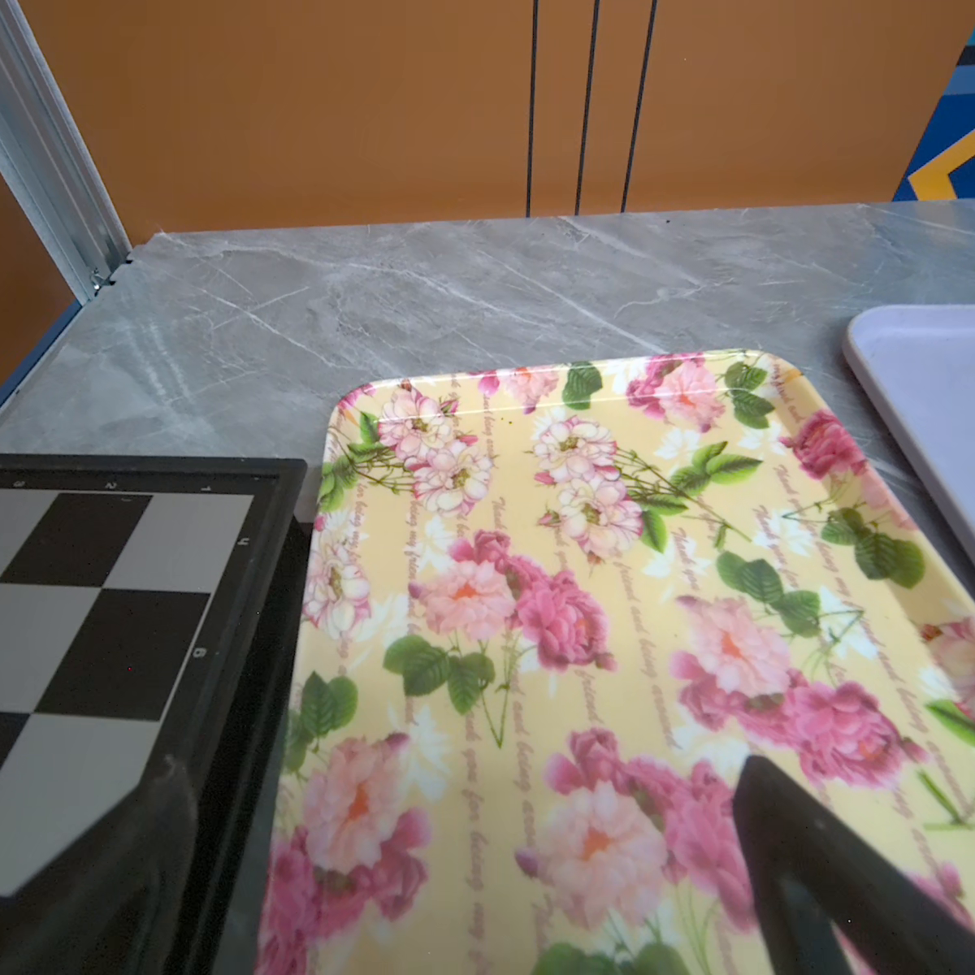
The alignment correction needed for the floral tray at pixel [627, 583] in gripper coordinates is 5.7 centimetres to the right and 3.0 centimetres down.
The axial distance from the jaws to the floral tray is 9.5 centimetres.
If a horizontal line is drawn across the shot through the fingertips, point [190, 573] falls above it.
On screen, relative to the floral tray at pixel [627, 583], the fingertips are lower.
